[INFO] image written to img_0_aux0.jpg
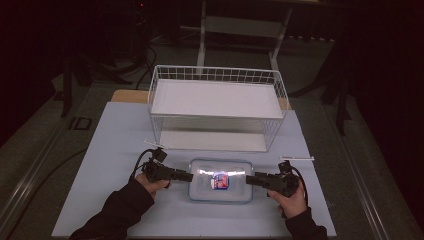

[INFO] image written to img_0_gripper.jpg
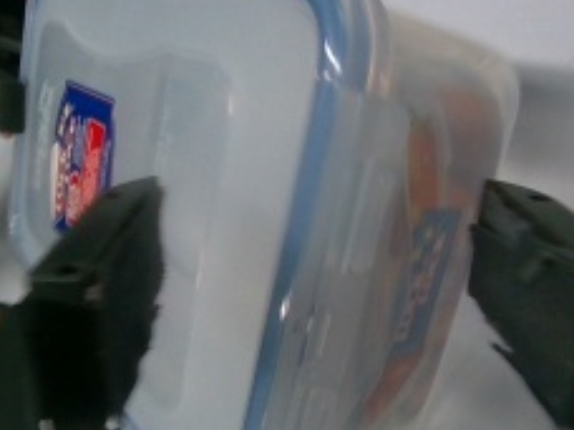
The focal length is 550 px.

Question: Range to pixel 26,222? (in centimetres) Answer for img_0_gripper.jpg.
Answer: 21.9cm

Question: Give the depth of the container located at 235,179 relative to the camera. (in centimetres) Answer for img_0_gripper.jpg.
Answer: 11.9cm

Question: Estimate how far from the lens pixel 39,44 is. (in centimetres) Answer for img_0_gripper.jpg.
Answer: 20.9cm

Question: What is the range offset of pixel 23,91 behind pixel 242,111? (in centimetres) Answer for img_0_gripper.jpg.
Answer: 10.4cm

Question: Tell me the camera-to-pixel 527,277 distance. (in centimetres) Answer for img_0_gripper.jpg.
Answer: 8.2cm

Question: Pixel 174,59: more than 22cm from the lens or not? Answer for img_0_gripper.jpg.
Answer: nope

